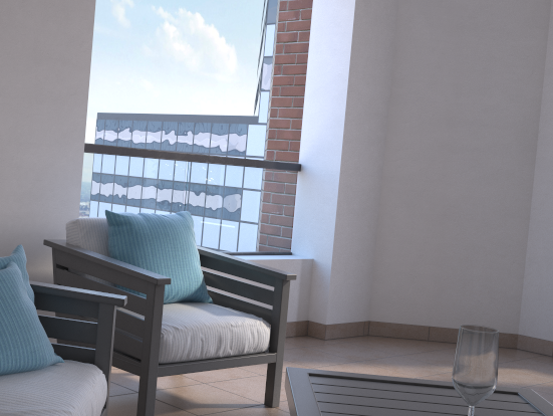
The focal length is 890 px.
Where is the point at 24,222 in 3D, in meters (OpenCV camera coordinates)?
(-1.16, 0.07, 4.01)

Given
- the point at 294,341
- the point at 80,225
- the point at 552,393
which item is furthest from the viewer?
the point at 294,341

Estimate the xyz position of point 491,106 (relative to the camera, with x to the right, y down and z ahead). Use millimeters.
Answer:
(1409, -672, 5991)

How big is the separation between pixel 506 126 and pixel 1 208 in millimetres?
3487

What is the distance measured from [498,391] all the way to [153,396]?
4.61 feet

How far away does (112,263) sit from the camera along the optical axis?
3537mm

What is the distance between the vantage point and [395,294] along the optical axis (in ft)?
19.8

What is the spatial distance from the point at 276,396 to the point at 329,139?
7.22 ft

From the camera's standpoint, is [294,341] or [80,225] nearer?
[80,225]

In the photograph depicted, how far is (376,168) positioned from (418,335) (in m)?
1.15

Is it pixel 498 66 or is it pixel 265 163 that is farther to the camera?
pixel 498 66

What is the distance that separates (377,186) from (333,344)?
43.3 inches

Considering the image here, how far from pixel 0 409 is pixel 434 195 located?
168 inches

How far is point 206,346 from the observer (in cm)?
361

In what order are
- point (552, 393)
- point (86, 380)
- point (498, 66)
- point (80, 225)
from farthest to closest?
1. point (498, 66)
2. point (552, 393)
3. point (80, 225)
4. point (86, 380)

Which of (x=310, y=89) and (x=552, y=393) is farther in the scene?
(x=310, y=89)

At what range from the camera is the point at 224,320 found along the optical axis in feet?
12.3

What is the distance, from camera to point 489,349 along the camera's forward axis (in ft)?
5.95

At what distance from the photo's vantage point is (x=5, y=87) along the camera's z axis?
153 inches

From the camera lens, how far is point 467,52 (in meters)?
5.97

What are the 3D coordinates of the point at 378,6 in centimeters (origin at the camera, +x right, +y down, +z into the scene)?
(65, -129, 579)

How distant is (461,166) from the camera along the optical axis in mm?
6001

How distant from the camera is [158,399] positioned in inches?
153
